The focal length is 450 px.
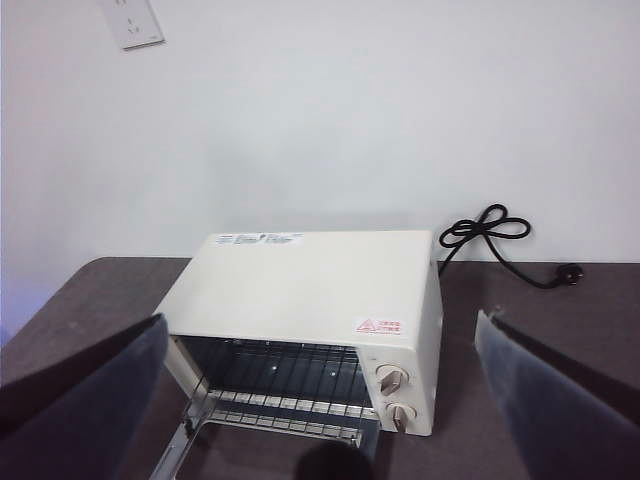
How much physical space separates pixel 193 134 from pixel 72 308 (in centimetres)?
47.5

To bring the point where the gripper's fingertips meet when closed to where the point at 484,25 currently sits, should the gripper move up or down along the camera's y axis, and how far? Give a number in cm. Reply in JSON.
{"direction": "up", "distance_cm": 30.3}

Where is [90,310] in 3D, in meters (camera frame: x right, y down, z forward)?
(-0.492, 0.149, 0.939)

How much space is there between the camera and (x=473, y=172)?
727 millimetres

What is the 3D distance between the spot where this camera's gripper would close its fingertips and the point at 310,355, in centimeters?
54.6

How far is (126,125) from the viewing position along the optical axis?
82.3 centimetres

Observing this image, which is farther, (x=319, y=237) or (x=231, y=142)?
(x=231, y=142)

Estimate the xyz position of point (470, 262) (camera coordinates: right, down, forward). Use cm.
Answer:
(26.6, 4.5, 84.2)

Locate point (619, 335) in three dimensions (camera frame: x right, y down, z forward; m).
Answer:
(0.424, 0.141, 0.658)

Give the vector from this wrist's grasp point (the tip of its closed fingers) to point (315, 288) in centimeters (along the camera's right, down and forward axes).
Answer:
(-1.6, 3.8, 43.6)

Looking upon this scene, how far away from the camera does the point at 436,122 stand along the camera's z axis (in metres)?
0.687

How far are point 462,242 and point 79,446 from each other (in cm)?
75.9

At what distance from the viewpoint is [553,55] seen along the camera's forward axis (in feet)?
1.945

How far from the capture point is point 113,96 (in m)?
0.788

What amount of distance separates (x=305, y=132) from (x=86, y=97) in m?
0.401

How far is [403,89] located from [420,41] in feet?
0.230

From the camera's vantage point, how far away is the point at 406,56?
636 millimetres

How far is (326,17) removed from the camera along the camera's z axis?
0.626 meters

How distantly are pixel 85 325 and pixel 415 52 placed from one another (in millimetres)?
793

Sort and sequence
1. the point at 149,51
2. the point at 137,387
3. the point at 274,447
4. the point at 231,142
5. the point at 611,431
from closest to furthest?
1. the point at 611,431
2. the point at 137,387
3. the point at 274,447
4. the point at 149,51
5. the point at 231,142

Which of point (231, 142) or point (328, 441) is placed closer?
point (328, 441)

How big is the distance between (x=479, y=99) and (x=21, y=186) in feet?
3.143

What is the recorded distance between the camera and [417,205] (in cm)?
79.1

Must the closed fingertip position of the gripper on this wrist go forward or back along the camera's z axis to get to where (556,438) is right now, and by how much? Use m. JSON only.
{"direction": "back", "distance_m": 0.037}

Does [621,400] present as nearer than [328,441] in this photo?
Yes

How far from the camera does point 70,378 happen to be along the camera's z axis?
88 millimetres

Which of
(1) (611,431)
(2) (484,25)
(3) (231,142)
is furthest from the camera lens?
(3) (231,142)
